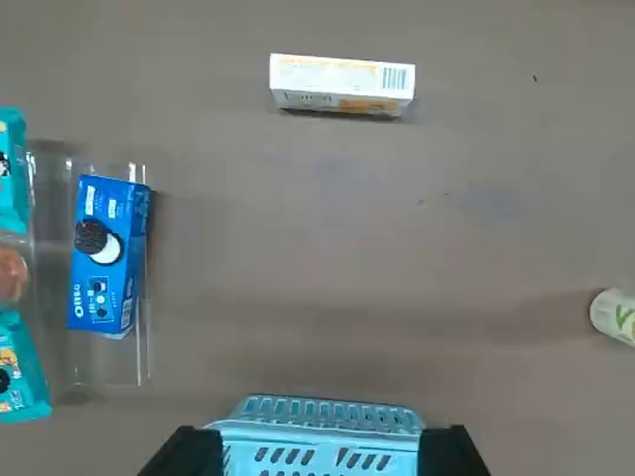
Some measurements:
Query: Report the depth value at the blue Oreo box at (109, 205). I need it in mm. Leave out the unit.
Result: 507
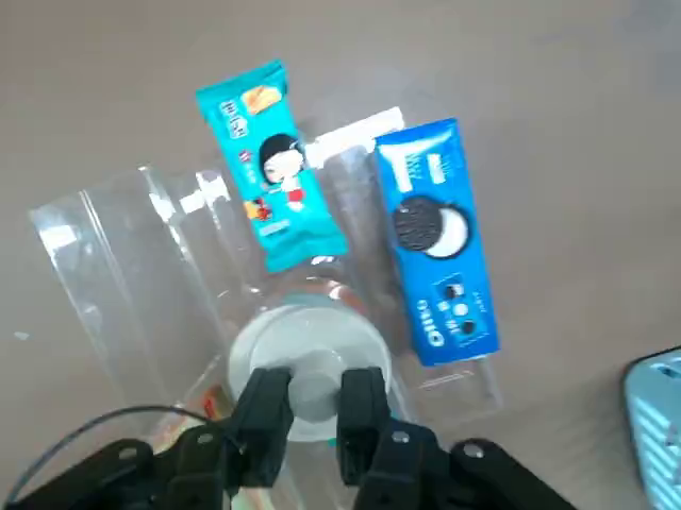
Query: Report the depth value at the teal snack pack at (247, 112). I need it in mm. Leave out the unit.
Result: 245
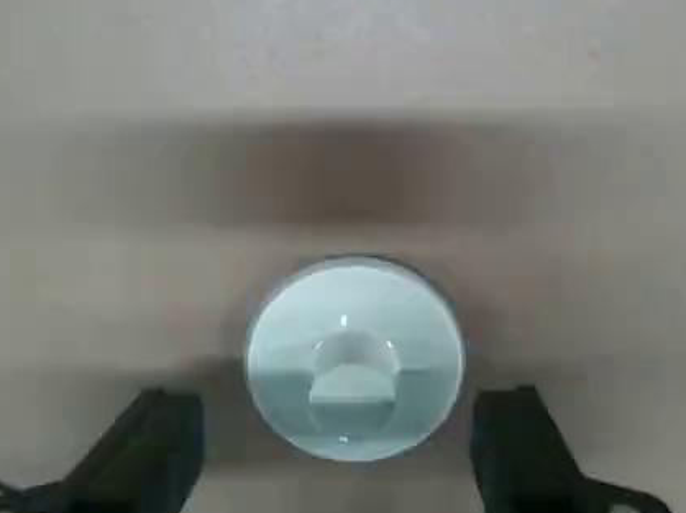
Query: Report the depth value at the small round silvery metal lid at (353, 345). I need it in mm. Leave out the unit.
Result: 168
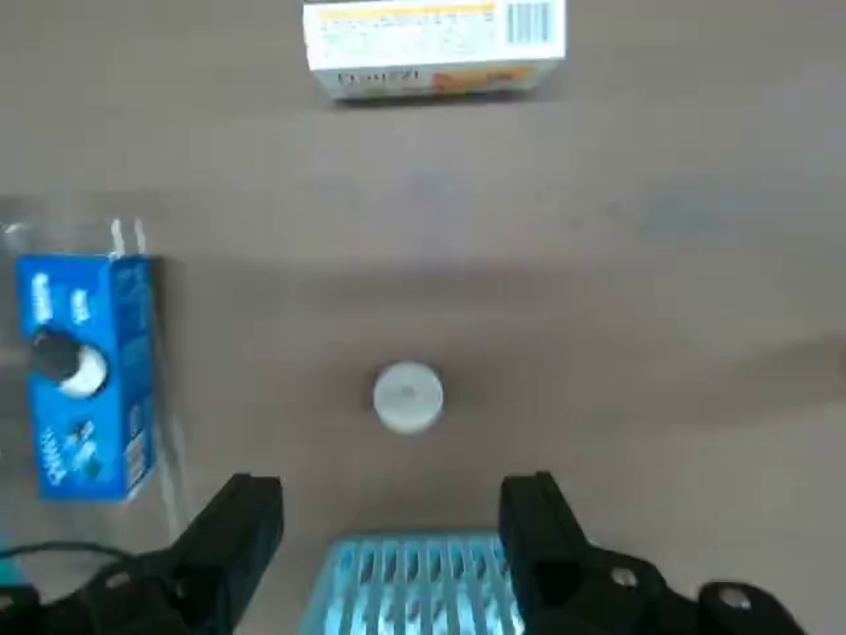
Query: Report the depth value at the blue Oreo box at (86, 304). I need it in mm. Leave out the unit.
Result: 342
